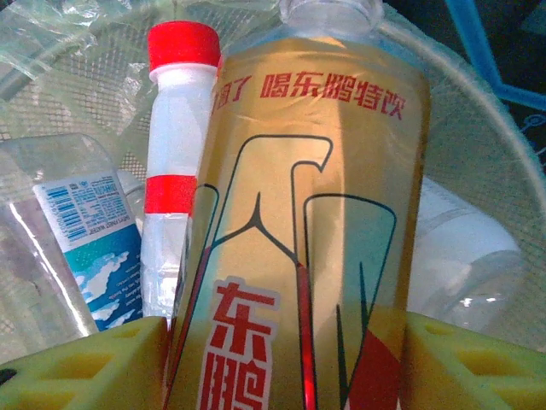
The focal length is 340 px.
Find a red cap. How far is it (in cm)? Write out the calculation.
Position in the image: (175, 42)
Opposite edges: (148, 47), (218, 41)
Span in pixels = √((218 − 148)² + (47 − 41)²) = 70 px
Actual span ≈ 2.8 cm
Distance = focal length × actual span / span in pixels = 340 × 2.8 / 70 = 13.6 cm
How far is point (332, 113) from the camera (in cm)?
7.2
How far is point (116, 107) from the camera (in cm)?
18.2
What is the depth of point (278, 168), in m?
0.072
